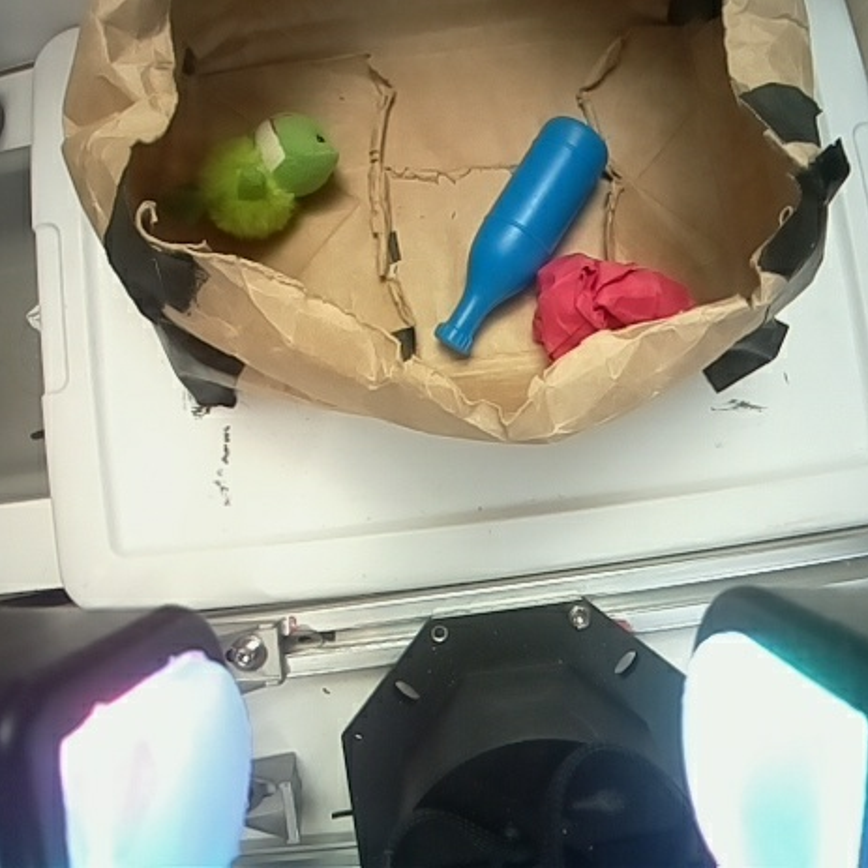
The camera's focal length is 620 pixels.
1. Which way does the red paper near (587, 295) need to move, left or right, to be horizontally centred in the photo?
left
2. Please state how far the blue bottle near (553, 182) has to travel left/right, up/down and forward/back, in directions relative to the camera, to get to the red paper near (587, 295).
right: 0.9 centimeters, down: 5.2 centimeters and back: 2.1 centimeters
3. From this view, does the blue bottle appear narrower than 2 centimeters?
no
